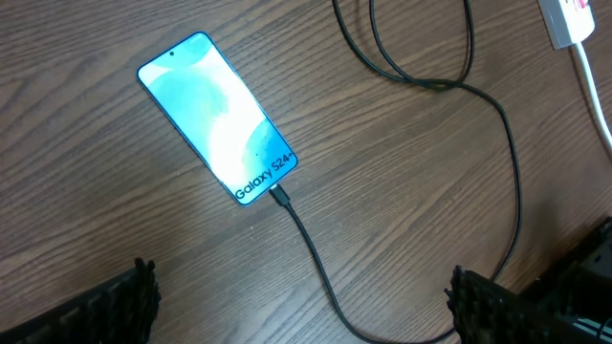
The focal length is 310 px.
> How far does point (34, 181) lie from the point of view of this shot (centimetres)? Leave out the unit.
25.4
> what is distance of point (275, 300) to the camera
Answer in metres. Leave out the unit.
0.325
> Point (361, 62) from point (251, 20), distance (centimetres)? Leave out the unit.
12.6
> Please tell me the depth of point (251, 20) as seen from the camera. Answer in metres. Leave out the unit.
0.307
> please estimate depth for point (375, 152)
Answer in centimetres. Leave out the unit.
35.7
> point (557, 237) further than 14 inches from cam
yes
